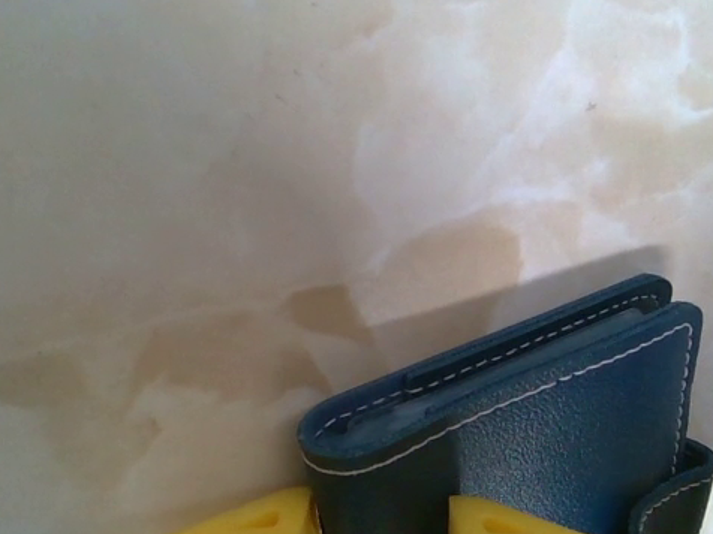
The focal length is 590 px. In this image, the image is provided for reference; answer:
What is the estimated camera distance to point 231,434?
0.272ft

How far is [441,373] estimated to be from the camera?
90 mm

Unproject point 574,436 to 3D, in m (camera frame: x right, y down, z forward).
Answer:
(0.036, 0.028, 0.095)

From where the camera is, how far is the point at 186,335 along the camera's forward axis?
7.6cm

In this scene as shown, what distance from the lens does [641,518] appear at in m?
0.11

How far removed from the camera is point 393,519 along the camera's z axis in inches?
3.22

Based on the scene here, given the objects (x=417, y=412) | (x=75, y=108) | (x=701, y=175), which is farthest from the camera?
(x=701, y=175)

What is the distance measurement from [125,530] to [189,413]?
0.76 inches

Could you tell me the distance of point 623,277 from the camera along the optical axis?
0.357 feet

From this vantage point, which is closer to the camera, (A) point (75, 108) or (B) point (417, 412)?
(A) point (75, 108)

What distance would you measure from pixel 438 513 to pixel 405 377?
2.1 cm

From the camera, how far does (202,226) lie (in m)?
0.07

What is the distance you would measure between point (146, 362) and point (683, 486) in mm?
103

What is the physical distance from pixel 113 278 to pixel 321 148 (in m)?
0.03

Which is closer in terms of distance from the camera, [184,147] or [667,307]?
[184,147]

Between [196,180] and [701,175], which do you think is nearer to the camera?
[196,180]

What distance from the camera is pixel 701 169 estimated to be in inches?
4.28

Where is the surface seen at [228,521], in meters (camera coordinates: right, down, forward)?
(-0.017, 0.034, 0.078)

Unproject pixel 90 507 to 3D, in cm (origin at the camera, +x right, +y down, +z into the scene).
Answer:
(-3.5, 3.2, 7.7)

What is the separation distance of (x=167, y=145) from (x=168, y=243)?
0.037 ft

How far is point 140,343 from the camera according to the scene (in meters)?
0.07

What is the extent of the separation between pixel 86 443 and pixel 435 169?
5.9 centimetres

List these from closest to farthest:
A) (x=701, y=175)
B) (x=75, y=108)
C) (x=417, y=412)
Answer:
(x=75, y=108), (x=417, y=412), (x=701, y=175)
